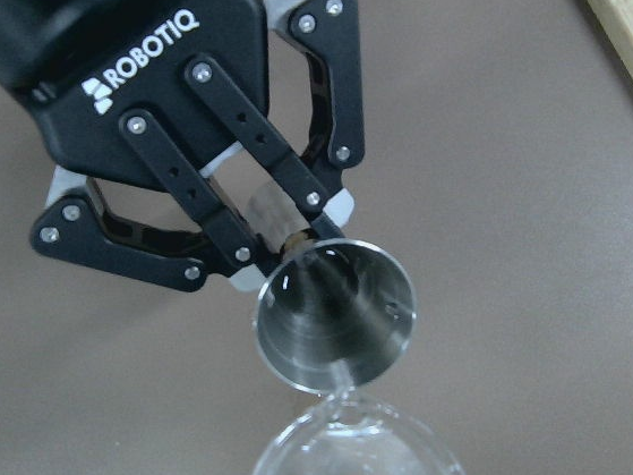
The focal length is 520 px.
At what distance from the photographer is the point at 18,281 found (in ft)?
1.09

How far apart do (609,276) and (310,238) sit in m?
0.23

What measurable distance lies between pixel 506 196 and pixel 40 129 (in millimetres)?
270

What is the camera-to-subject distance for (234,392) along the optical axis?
32.8cm

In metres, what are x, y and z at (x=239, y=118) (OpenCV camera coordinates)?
(-0.023, -0.036, 0.157)

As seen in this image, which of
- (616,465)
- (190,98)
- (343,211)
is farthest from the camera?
(616,465)

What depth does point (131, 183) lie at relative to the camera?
161mm

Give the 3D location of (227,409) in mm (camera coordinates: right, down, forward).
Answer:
(-56, 107, 327)

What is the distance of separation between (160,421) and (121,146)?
0.744ft

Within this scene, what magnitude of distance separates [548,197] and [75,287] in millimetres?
305

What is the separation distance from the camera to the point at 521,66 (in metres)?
0.34

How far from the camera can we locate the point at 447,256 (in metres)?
0.33

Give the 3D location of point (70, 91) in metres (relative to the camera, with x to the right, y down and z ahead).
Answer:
(-0.069, -0.041, 0.146)

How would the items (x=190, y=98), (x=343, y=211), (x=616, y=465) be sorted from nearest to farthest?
(x=190, y=98), (x=343, y=211), (x=616, y=465)

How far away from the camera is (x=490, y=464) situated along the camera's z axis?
1.061ft

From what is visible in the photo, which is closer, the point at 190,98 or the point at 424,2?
the point at 190,98

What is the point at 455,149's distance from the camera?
333 millimetres

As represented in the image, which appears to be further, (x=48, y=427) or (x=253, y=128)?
(x=48, y=427)

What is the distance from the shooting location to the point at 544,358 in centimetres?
32.6

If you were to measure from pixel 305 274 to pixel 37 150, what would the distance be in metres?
0.25

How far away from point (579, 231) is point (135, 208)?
280 mm

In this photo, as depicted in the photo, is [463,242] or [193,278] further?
[463,242]

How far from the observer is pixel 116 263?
16.6cm
